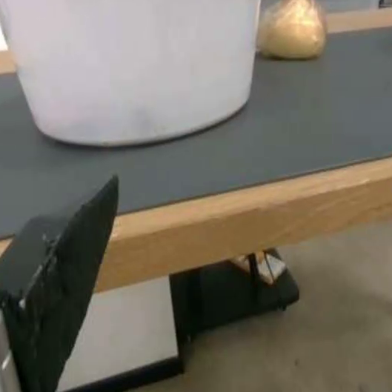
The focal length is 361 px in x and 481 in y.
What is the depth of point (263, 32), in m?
0.468
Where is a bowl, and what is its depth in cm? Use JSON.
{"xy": [132, 43], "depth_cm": 23.7}
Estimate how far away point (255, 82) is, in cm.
40.7
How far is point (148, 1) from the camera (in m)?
0.228
